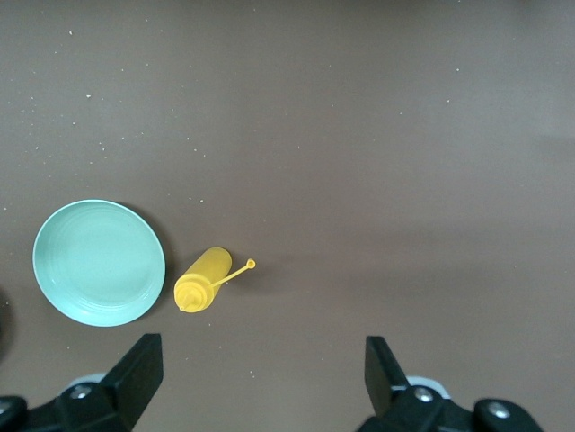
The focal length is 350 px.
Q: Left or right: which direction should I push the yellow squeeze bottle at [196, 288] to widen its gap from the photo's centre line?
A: left
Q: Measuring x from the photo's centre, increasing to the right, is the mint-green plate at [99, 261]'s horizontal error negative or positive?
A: negative
